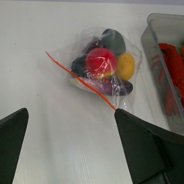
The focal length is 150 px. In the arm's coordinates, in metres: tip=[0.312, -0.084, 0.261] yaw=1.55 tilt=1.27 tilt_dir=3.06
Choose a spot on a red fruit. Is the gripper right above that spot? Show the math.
Red fruit: at (100, 62)
Where the gripper would land: (55, 138)
Error right in the picture ~ 0.094 m
Error up in the picture ~ 0.168 m
Picture right, in the arm's axes = (cos(yaw), sin(yaw)) = (cos(1.55), sin(1.55)) = (0.021, 1.000)
Picture up, in the arm's axes = (-sin(yaw), cos(yaw)) = (-1.000, 0.021)
Move = error right * picture right + error up * picture up = 0.094 * (0.021, 1.000) + 0.168 * (-1.000, 0.021) = (-0.166, 0.098) m
Target = tip + move = (0.312, -0.084) + (-0.166, 0.098) = (0.146, 0.014) m
Length of the move = sqrt((-0.166)**2 + 0.098**2) = 0.193 m
Lined up (within 0.02 m)? 0.193 >= 0.02, so no
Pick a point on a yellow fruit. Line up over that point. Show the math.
Yellow fruit: at (125, 66)
Where the gripper would land: (55, 138)
Error right in the picture ~ 0.176 m
Error up in the picture ~ 0.188 m
Picture right, in the arm's axes = (cos(yaw), sin(yaw)) = (cos(1.55), sin(1.55)) = (0.021, 1.000)
Picture up, in the arm's axes = (-sin(yaw), cos(yaw)) = (-1.000, 0.021)
Move = error right * picture right + error up * picture up = 0.176 * (0.021, 1.000) + 0.188 * (-1.000, 0.021) = (-0.184, 0.180) m
Target = tip + move = (0.312, -0.084) + (-0.184, 0.180) = (0.128, 0.096) m
Length of the move = sqrt((-0.184)**2 + 0.180**2) = 0.257 m
Lined up already (within 0.02 m)? 0.257 >= 0.02, so no
